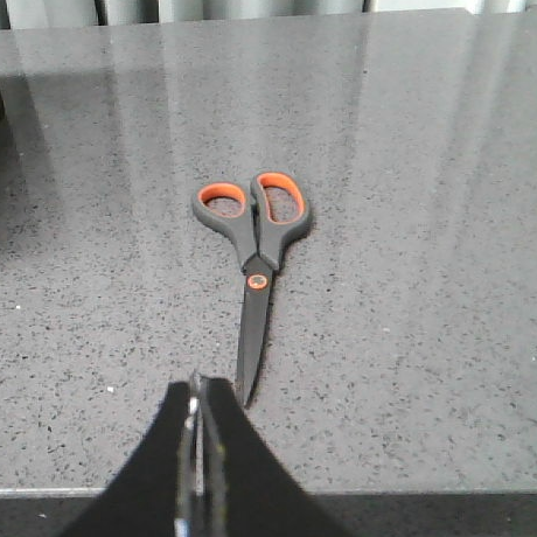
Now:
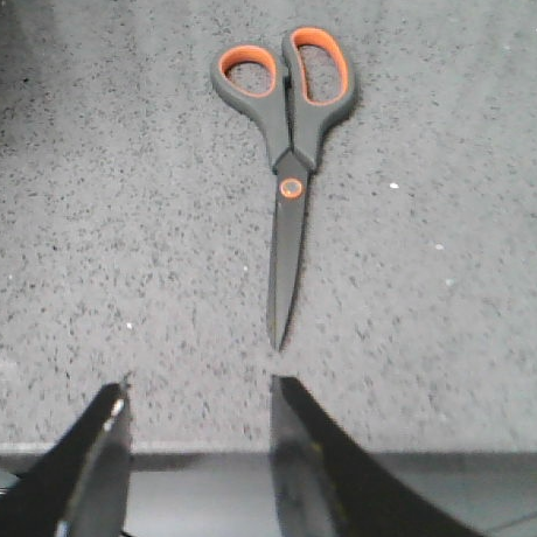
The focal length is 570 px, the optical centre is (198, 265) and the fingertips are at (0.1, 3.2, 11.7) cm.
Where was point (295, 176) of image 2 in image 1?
[261, 272]
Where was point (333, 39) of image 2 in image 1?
[292, 181]
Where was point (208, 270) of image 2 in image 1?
[184, 345]
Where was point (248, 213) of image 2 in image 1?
[220, 302]
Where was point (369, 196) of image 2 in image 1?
[324, 292]
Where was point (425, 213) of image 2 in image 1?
[372, 304]
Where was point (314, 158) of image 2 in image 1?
[277, 261]
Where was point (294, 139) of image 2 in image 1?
[260, 247]
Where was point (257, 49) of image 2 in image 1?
[230, 186]
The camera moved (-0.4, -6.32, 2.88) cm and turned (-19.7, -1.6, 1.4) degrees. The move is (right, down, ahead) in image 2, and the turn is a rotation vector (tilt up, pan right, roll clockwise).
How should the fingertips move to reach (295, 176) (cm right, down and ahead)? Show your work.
Match in image 1: (261, 272)
Lens distortion: small
Without the rotation = (261, 272) rotated by (19.7, 1.6, -1.4) degrees = (279, 67)
Disparity in y = 67 - 176 = -109 px
Pixels from centre = 67 - 265 = -198 px
Depth = (focal length × move down - pixels from centre × move ahead) / disparity = (570 × (-6.32) - (-198) × 2.88) / (-109) = (-3602.4 - (-570.24)) / (-109) = -3032.16 / (-109) = 27.8 cm
Right of the camera = (x - centre x) × depth / focal length = (295 - 198) × 27.8 / 570 = 4.7 cm
Down from the camera = (y - centre y) × depth / focal length = (176 - 265) × 27.8 / 570 = -4.3 cm
From the fingertips = (right, down, depth) - fingertips = (4.7, -4.3, 27.8) - (0.1, 3.2, 11.7) = (4.6, -7.5, 16.1) cm
Between the fingers? no
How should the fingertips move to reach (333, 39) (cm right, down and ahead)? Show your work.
Match in image 1: (292, 181)
Lens distortion: small
Without the rotation = (292, 181) rotated by (19.7, 1.6, -1.4) degrees = (316, -43)
Disparity in y = -43 - 39 = -82 px
Pixels from centre = -43 - 265 = -308 px
Depth = (focal length × move down - pixels from centre × move ahead) / disparity = (570 × (-6.32) - (-308) × 2.88) / (-82) = (-3602.4 - (-887.04)) / (-82) = -2715.36 / (-82) = 33.1 cm
Right of the camera = (x - centre x) × depth / focal length = (333 - 198) × 33.1 / 570 = 7.8 cm
Down from the camera = (y - centre y) × depth / focal length = (39 - 265) × 33.1 / 570 = -13.1 cm
From the fingertips = (right, down, depth) - fingertips = (7.8, -13.1, 33.1) - (0.1, 3.2, 11.7) = (7.7, -16.3, 21.4) cm
Between the fingers? no
